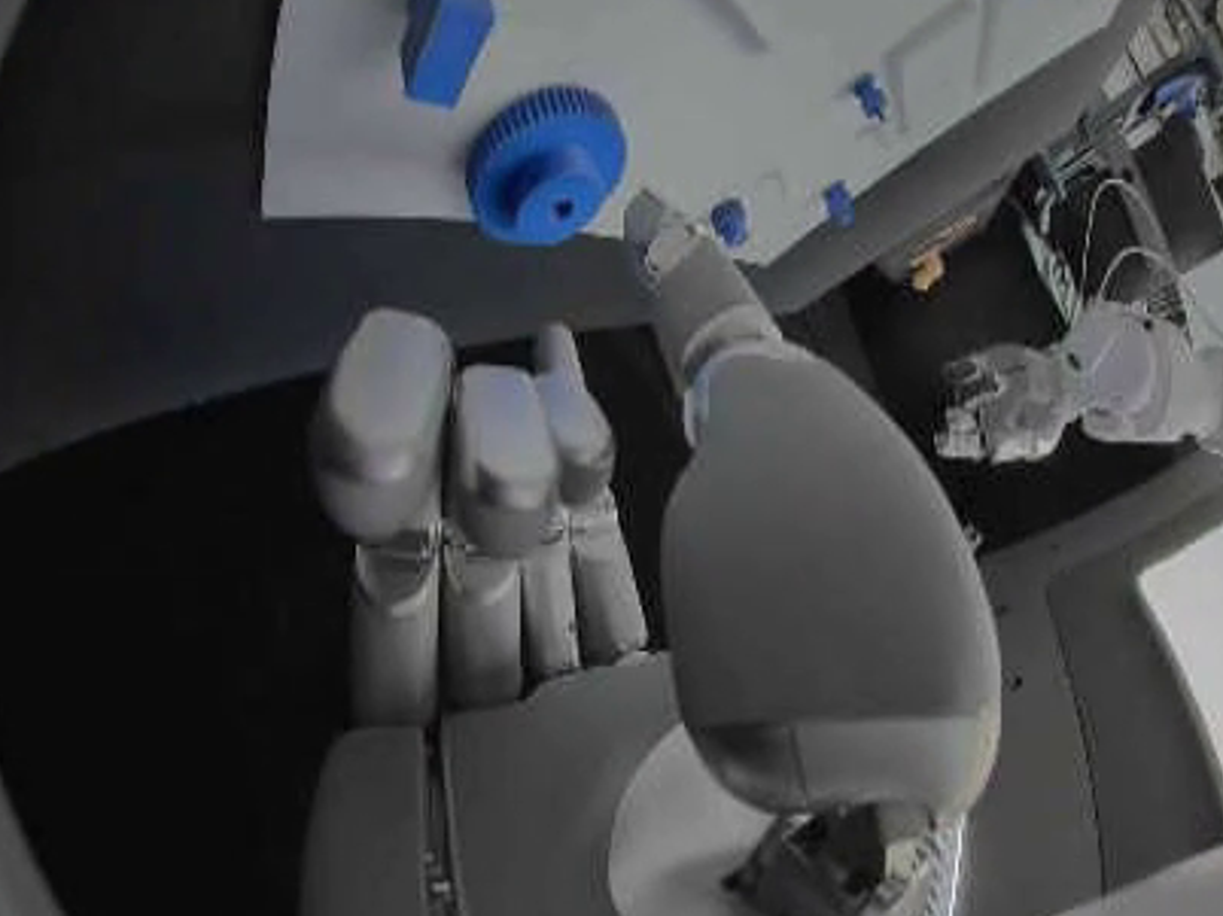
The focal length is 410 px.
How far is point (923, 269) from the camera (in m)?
1.898
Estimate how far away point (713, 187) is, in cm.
21.5
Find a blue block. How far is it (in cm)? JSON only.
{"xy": [442, 25], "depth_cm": 5.8}
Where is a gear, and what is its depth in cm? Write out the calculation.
Position in the image: (552, 168)
Endpoints: (482, 230), (609, 103)
Apparent size = sqrt((609 - 482)**2 + (230 - 103)**2) = 180 px
Real size ~ 5.7 cm
Distance = focal length * real size / apparent size = 410 * 5.7 / 180 = 13.0 cm
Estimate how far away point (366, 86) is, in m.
0.081
